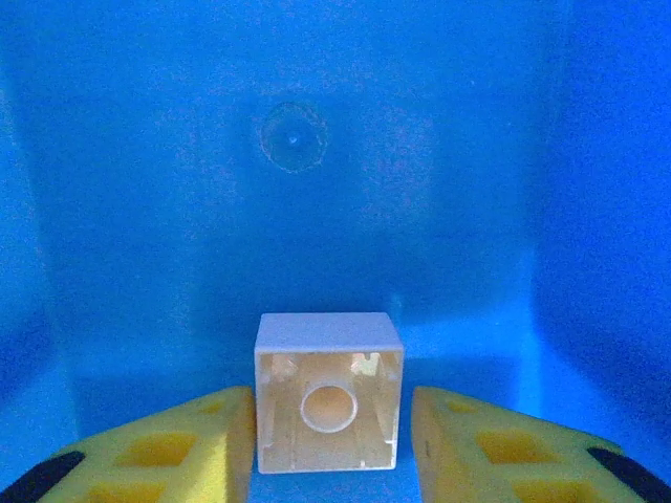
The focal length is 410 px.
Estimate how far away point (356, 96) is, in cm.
9.6
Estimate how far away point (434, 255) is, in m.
0.106
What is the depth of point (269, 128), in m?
0.097
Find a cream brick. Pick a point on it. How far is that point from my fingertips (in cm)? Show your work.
Where the fingertips would meet: at (333, 408), depth: about 9.3 cm
Cream brick: at (327, 402), depth: about 8.8 cm
Ahead = object depth - fingertip depth = 8.8 - 9.3 = -0.5 cm
Right of the fingertips: about -0.1 cm
Down from the fingertips: about -0.3 cm
Total distance = sqrt(ahead^2 + right^2 + down^2) = sqrt((-0.5)^2 + (-0.1)^2 + (-0.3)^2) = 0.6 cm
